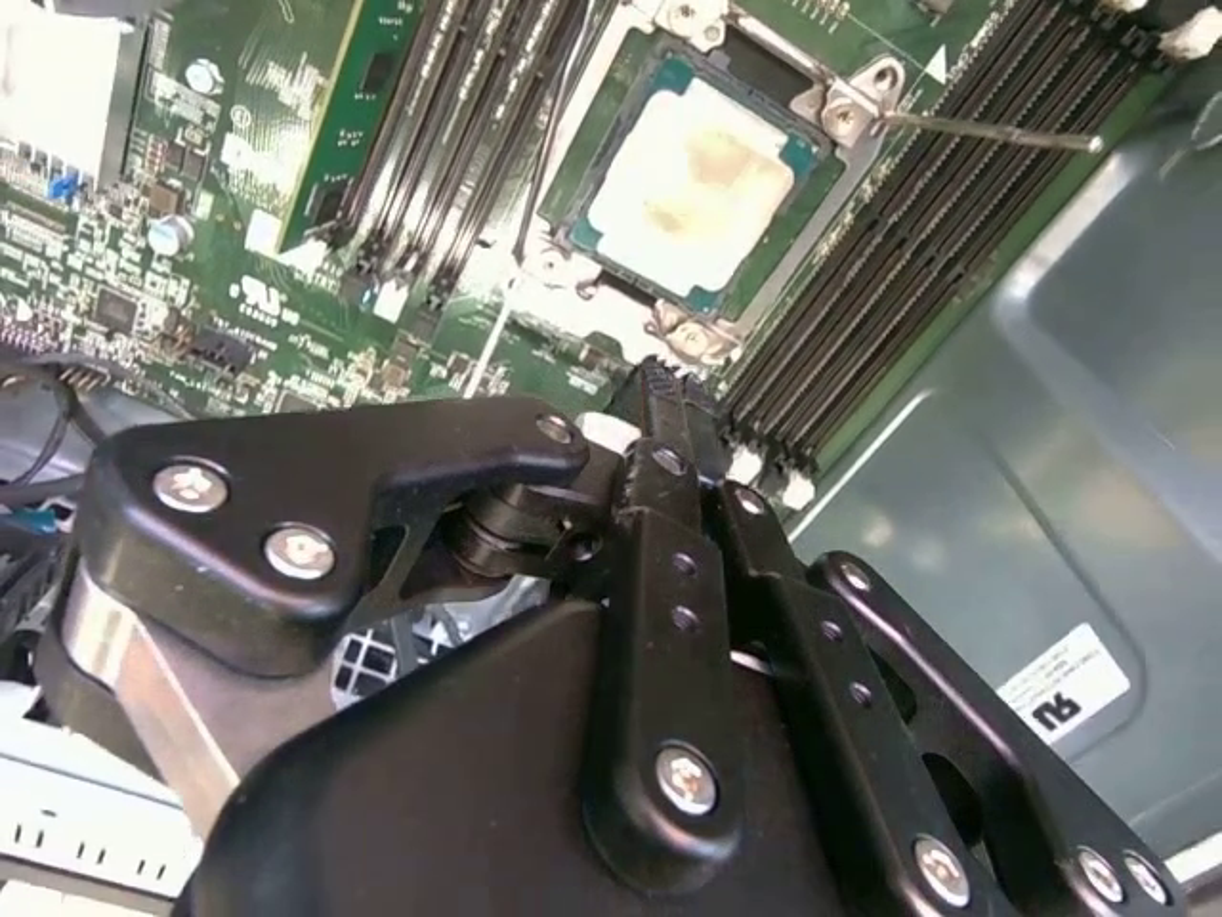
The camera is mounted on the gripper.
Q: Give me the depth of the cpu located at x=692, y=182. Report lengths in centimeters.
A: 19.4 centimetres.
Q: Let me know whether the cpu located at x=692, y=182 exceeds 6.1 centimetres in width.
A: No.
